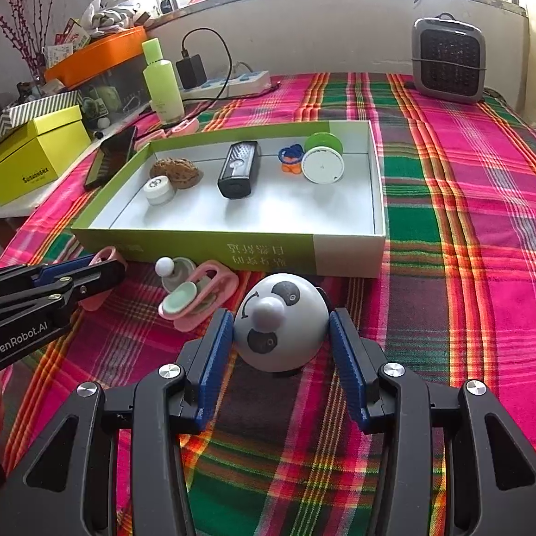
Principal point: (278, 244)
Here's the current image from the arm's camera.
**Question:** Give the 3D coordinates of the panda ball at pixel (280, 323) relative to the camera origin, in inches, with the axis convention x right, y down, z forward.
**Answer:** (0.1, 1.2, 4.4)

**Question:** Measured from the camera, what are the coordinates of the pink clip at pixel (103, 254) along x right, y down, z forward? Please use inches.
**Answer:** (-4.9, 0.3, 7.0)

